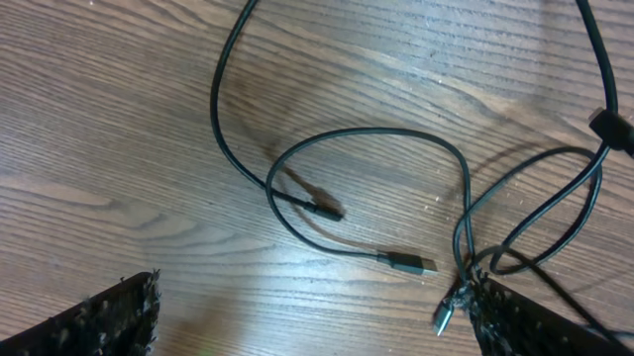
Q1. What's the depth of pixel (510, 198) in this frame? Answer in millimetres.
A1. approx. 246 millimetres

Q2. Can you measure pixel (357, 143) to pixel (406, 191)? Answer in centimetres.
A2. approx. 5.4 centimetres

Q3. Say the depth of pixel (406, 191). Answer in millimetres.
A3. approx. 247 millimetres

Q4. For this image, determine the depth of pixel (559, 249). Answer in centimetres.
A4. approx. 25.9 centimetres

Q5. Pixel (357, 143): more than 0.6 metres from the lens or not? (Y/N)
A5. N

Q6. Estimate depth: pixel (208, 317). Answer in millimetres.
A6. approx. 301 millimetres

